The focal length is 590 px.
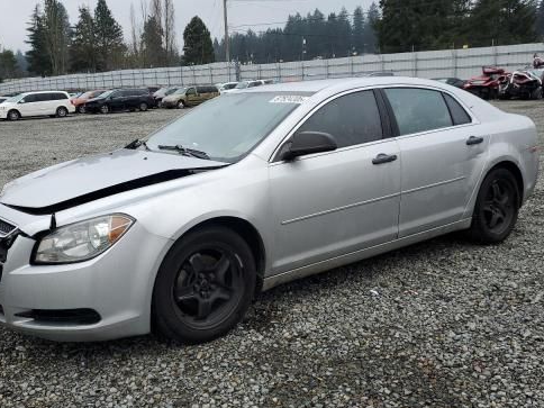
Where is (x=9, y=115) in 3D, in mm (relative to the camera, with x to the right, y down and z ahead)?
(-14013, -4740, 31337)

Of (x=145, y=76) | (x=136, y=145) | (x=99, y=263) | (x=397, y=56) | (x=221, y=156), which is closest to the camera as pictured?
(x=99, y=263)

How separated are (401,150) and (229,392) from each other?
2.29 meters

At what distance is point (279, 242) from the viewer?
374 centimetres

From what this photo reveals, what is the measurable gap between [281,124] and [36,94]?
31.4 m

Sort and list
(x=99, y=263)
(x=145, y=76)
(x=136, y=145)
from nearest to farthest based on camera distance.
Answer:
(x=99, y=263) → (x=136, y=145) → (x=145, y=76)

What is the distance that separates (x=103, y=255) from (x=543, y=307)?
9.33 feet

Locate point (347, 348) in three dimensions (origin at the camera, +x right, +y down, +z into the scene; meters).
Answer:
(0.44, 0.84, 3.43)

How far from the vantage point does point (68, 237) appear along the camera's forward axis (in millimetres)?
3102

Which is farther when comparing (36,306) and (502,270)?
(502,270)

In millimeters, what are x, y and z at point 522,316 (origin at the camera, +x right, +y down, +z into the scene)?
(1599, 720, 3819)

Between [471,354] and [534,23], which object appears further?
[534,23]

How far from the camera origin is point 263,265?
147 inches

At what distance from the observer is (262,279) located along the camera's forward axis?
3.76 metres

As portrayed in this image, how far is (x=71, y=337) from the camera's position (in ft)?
10.3

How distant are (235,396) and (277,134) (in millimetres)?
1715

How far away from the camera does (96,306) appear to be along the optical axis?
10.1 feet

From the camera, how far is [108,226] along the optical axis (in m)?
3.13

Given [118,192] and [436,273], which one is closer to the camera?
[118,192]

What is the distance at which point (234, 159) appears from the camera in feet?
12.3

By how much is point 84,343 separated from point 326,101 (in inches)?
89.8

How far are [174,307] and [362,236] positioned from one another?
1524 millimetres

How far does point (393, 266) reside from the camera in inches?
189
